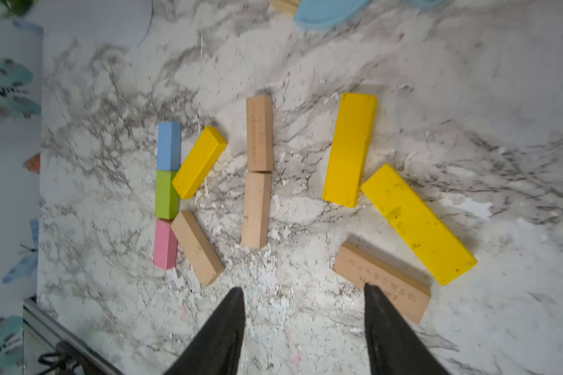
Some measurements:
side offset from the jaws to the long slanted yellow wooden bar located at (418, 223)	9.2 cm to the right
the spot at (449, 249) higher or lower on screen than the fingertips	higher
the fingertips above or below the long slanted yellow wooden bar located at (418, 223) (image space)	below
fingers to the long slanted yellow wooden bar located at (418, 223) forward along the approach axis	8.3 cm
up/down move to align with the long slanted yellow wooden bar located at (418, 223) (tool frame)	2.9 cm down
